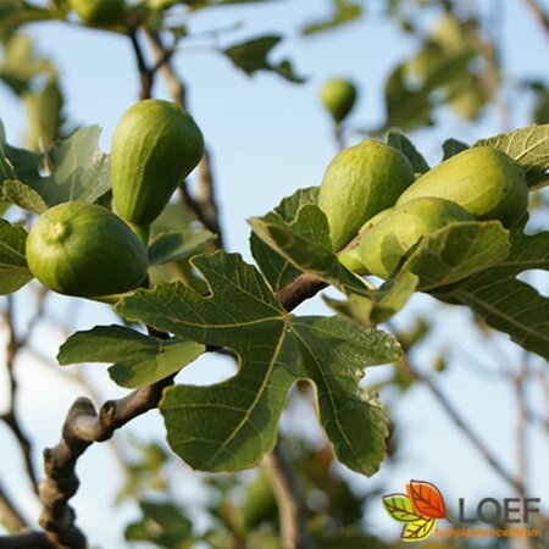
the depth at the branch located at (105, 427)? 0.690 meters, roughly.
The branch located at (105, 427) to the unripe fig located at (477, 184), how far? Just about 0.198 meters.
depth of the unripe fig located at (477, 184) 0.622 meters or so.
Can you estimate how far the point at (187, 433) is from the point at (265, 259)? I'd say 0.096 meters.
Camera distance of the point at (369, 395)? It's 0.659 meters away.
